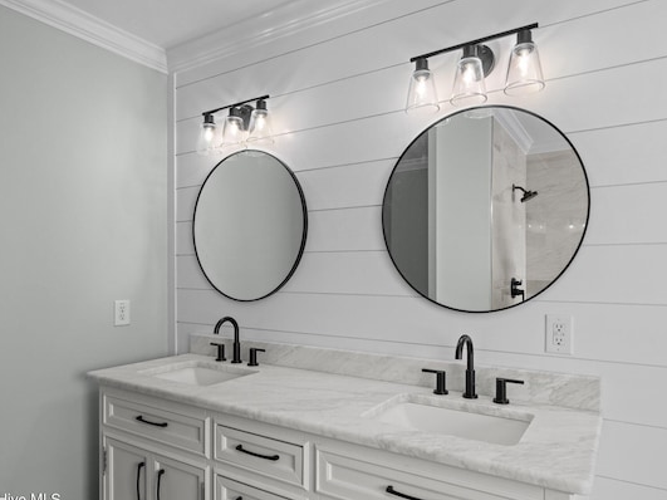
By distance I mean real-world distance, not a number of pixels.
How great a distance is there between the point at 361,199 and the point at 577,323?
94 cm

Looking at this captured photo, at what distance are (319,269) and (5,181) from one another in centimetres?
134

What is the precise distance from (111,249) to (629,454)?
7.57 ft

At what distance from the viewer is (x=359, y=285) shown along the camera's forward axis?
2004 millimetres

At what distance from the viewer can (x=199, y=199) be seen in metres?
2.56

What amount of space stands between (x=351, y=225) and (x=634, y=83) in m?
1.11

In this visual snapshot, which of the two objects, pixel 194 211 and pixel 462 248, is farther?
pixel 194 211

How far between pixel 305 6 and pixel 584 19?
3.81 feet

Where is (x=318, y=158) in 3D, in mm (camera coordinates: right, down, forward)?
(-66, -407, 2145)

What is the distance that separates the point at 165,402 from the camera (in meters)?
1.85

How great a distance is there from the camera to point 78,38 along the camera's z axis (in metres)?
2.28

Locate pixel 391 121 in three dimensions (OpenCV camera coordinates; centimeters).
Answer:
(23, -52, 192)

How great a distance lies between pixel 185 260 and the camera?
2.61 meters

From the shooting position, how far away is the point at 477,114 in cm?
173

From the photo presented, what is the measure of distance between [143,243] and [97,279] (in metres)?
0.32

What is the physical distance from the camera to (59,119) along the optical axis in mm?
2191

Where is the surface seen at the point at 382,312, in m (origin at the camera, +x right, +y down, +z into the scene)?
(0.20, 0.25, 1.94)

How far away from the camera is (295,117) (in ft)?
7.30

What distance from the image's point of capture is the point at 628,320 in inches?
57.1

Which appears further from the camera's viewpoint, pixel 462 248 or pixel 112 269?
pixel 112 269

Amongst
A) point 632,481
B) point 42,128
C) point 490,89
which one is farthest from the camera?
point 42,128

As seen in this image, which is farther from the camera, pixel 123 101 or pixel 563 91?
pixel 123 101

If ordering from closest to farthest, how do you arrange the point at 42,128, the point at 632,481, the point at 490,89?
the point at 632,481, the point at 490,89, the point at 42,128
